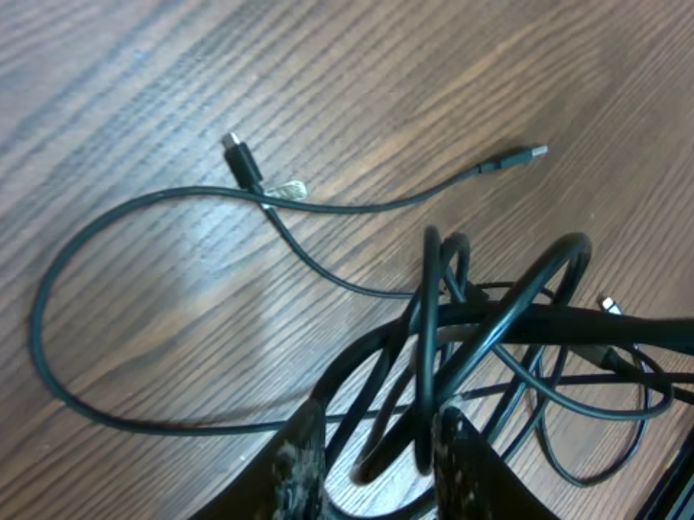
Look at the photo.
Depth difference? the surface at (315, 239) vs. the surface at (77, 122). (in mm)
41 millimetres
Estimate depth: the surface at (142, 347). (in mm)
233 millimetres
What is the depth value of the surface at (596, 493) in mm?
347 millimetres
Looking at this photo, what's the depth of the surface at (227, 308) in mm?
246 millimetres
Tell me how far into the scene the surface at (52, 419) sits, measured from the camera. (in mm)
221 millimetres
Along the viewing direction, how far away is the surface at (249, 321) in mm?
250 millimetres
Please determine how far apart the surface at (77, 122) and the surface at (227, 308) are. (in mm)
109 millimetres
